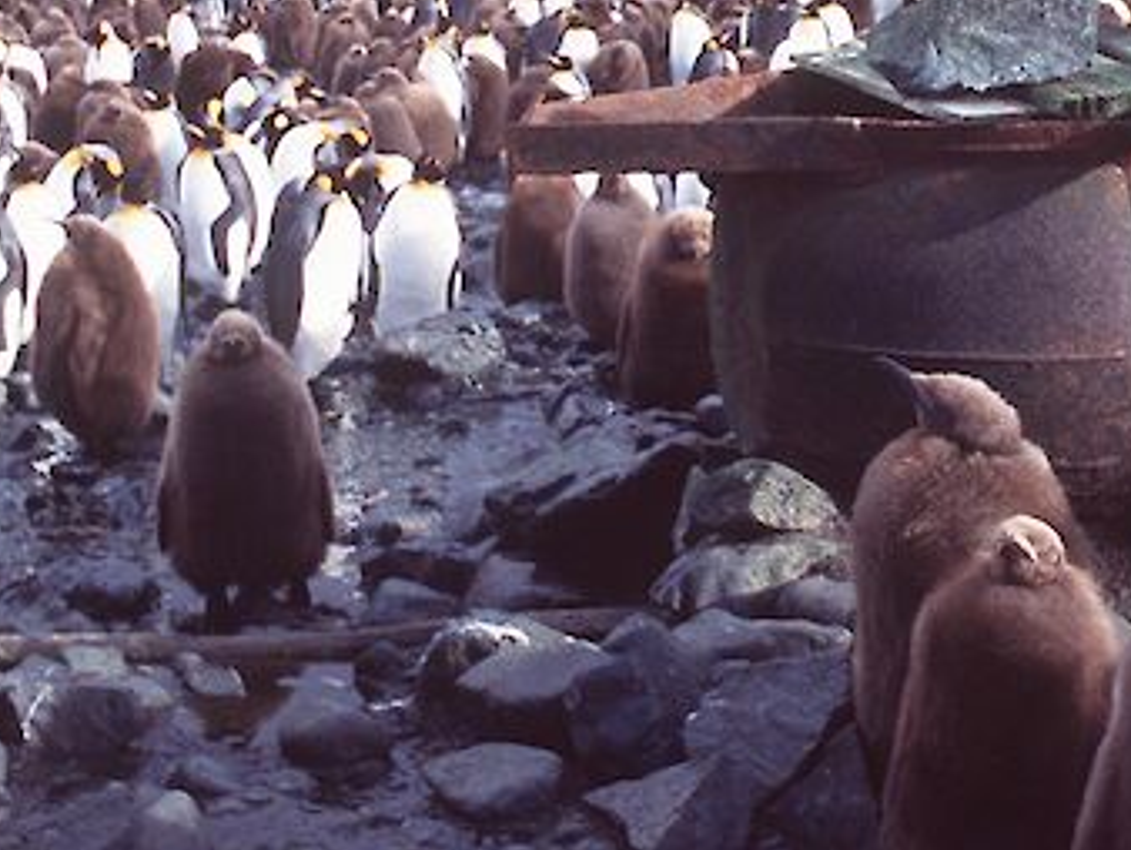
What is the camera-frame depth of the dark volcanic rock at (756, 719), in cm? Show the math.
Edge pixels: (837, 646), (730, 764)
Actual size across the line of sight ≈ 29.9 cm
Size in the image = √((837 - 730)² + (764 - 646)²) = 159 px
Focal length ≈ 2300 px
Distance = focal length × actual size / size in the image = 2300 × 29.9 / 159 = 432.5 cm
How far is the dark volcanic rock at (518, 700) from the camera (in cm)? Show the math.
Edge pixels: (454, 707), (601, 653)
Actual size across the line of sight ≈ 32.0 cm
Size in the image = √((601 - 454)² + (707 - 653)²) = 157 px
Distance = focal length × actual size / size in the image = 2300 × 32.0 / 157 = 468.8 cm
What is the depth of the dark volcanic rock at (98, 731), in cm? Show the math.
Edge pixels: (28, 724), (153, 724)
Actual size across the line of sight ≈ 25.5 cm
Size in the image = 153 - 28 = 125 px
Distance = focal length × actual size / size in the image = 2300 × 25.5 / 125 = 469.2 cm
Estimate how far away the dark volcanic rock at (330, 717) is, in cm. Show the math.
Edge pixels: (268, 728), (393, 728)
Actual size across the line of sight ≈ 25.0 cm
Size in the image = 393 - 268 = 125 px
Distance = focal length × actual size / size in the image = 2300 × 25.0 / 125 = 460.0 cm
